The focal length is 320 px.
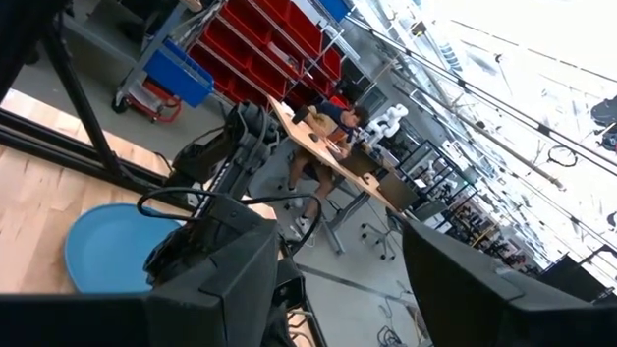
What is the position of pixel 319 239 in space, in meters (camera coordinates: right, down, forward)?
(0.117, 0.674, 3.270)

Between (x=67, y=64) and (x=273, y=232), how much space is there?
61.2 cm

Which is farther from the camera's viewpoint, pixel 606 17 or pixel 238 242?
pixel 606 17

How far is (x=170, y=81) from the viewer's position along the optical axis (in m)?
2.389

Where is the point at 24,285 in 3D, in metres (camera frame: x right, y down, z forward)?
(-0.378, 0.149, 0.422)

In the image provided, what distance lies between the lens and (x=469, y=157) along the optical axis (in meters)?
5.039

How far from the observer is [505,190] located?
15.457ft

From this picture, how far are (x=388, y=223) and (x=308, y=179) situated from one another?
2157mm

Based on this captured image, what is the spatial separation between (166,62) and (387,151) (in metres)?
2.711

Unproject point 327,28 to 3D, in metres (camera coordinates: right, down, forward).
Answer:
(0.235, -1.766, 3.879)

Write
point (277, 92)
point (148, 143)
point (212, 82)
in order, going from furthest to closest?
point (277, 92) > point (212, 82) > point (148, 143)

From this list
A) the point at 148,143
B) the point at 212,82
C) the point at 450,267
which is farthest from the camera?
the point at 212,82

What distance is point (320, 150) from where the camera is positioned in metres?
2.657

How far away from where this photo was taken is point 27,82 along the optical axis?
1.880 metres

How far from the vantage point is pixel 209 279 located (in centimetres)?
6.3

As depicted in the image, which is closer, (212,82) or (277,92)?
(212,82)

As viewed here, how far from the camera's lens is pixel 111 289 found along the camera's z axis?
0.496 metres

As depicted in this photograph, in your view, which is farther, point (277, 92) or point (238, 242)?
point (277, 92)

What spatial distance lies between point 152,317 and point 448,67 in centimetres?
573.6

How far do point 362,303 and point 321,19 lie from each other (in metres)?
3.166

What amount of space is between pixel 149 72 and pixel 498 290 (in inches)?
104.85

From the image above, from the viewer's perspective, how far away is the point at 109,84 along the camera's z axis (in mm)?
2523

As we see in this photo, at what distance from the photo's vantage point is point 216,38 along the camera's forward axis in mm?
3334
